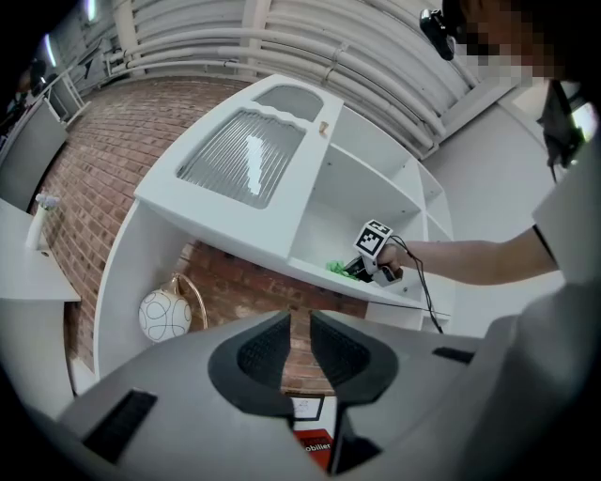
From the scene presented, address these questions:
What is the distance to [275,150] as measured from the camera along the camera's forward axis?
262 mm

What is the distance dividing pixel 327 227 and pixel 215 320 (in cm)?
53.9

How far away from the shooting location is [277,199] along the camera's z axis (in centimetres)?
22.6

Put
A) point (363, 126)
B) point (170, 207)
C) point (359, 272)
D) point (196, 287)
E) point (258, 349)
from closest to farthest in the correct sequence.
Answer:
point (258, 349) → point (170, 207) → point (359, 272) → point (196, 287) → point (363, 126)

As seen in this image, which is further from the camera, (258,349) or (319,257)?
(319,257)

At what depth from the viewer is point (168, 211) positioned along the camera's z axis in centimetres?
17.7

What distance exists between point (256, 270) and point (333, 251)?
11.71 inches

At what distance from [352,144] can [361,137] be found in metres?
0.050

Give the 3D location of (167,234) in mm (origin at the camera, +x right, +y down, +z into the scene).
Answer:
(-331, -15, 279)

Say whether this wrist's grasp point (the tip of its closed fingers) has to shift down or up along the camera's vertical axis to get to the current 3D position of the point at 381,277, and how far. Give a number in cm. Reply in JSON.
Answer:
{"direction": "down", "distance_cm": 4.4}

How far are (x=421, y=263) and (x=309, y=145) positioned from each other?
37.1cm

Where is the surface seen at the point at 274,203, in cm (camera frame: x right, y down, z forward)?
(-4.1, -6.0, 22.3)

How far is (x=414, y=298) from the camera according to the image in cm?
33.0

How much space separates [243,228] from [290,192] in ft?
0.331

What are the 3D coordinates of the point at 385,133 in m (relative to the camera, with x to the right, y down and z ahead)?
(0.374, -0.466, 0.478)

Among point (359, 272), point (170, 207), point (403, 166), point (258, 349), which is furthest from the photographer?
point (403, 166)

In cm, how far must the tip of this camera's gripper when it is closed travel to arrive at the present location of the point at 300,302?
44.8

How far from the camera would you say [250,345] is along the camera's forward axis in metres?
0.061

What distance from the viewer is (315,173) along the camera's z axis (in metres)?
0.262

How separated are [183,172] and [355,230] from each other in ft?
1.978

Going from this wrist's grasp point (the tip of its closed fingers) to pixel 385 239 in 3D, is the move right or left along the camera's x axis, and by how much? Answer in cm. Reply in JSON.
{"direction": "right", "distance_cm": 18.9}

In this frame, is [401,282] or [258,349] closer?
[258,349]

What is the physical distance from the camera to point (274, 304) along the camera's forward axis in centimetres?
48.8

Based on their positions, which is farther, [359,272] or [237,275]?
[237,275]

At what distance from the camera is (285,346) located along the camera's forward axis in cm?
10.0

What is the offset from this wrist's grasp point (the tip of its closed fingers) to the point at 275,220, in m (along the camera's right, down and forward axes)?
(-0.046, -0.084, 0.107)

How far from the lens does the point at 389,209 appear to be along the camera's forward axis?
47.3cm
